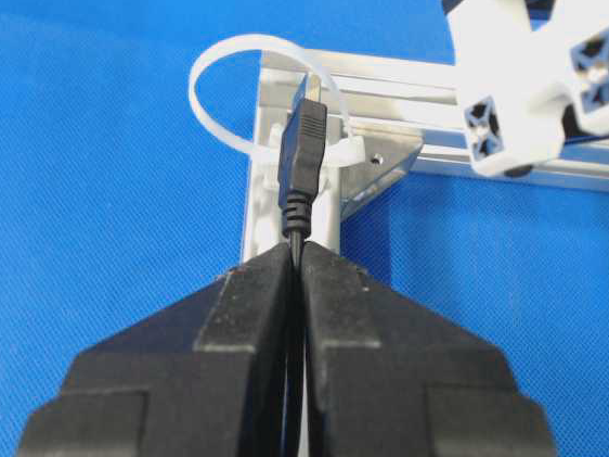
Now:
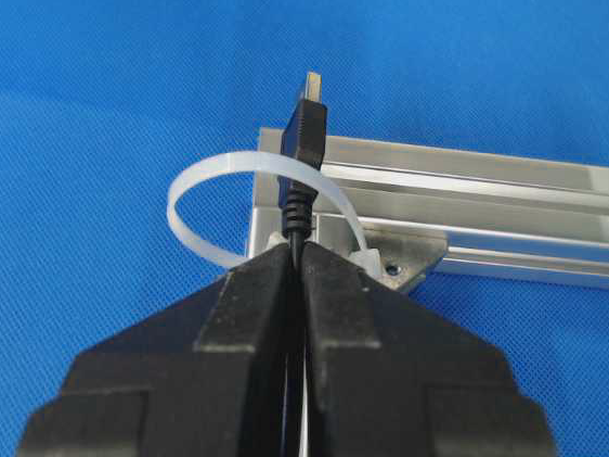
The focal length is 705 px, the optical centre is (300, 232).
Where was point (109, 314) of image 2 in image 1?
[135, 202]
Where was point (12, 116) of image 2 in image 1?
[46, 40]
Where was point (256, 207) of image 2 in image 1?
[259, 107]
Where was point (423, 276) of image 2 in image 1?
[402, 171]
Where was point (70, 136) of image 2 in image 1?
[97, 57]
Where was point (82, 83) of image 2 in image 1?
[106, 13]
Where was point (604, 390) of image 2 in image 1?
[558, 269]
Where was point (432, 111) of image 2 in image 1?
[415, 39]
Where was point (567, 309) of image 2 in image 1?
[529, 205]
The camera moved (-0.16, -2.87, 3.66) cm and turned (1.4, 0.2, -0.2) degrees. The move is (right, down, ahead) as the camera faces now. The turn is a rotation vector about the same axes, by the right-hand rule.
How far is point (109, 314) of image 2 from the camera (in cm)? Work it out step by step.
Match in image 1: (135, 202)
Lens distortion: small
With the camera's turn undone = (135, 202) rotated by (-1.4, -0.2, 0.2) degrees = (133, 219)
Parallax in y = 219 - 314 = -95 px
Pixels from centre = 219 - 232 = -13 px
Depth = (focal length × move down - pixels from centre × move ahead) / parallax = (705 × (-2.87) - (-13) × 3.66) / (-95) = (-2023.35 - (-47.58)) / (-95) = -1975.77 / (-95) = 20.8 cm
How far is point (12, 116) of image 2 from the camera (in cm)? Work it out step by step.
Match in image 1: (46, 40)
Lens distortion: small
With the camera's turn undone = (46, 40) rotated by (-1.4, -0.2, 0.2) degrees = (45, 57)
Parallax in y = 57 - 116 = -59 px
Pixels from centre = 57 - 232 = -175 px
Depth = (focal length × move down - pixels from centre × move ahead) / parallax = (705 × (-2.87) - (-175) × 3.66) / (-59) = (-2023.35 - (-640.5)) / (-59) = -1382.85 / (-59) = 23.4 cm
